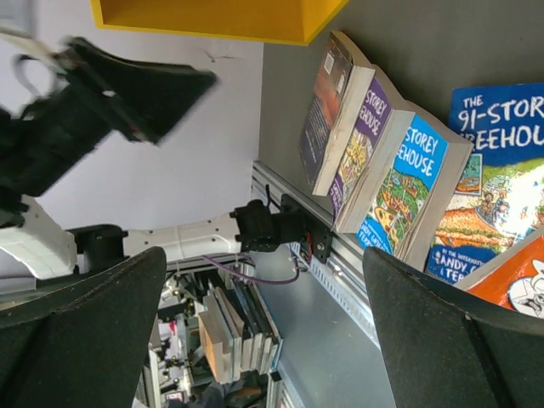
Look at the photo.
end effector tip to the blue book at 495,208 distance (cm):
25.3
